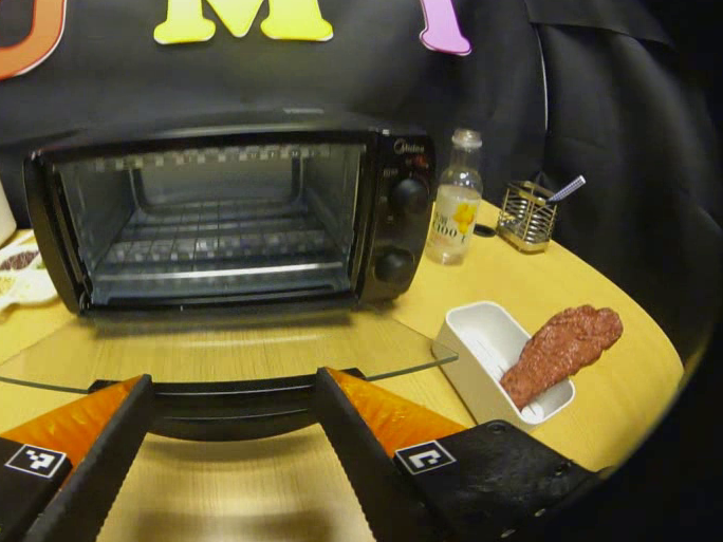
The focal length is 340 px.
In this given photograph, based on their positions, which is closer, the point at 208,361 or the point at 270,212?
the point at 208,361

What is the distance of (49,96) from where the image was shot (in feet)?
0.957

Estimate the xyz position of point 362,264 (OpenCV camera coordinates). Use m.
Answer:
(0.001, -0.006, 0.288)

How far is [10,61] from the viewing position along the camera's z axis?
0.210 metres

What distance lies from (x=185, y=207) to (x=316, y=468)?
1.201ft

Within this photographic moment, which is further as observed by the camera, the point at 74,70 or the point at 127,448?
the point at 74,70

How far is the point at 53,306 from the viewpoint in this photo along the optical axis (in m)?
0.235

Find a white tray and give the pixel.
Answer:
(478, 347)

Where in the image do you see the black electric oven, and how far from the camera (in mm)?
[219,209], 385 mm

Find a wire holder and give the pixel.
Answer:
(525,215)

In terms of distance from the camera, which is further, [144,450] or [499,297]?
[499,297]

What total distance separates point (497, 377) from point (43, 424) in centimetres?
30.2

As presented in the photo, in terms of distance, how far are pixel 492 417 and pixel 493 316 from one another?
11.2cm

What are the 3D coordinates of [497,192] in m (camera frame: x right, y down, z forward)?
(0.366, -0.207, 0.809)

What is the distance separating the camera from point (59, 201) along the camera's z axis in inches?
6.65

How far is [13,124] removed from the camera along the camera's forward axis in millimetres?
273

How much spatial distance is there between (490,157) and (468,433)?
2.632 feet

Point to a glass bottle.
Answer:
(455, 215)

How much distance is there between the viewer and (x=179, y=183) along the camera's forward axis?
1.217 ft

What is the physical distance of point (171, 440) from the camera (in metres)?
0.170

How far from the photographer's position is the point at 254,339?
270 mm
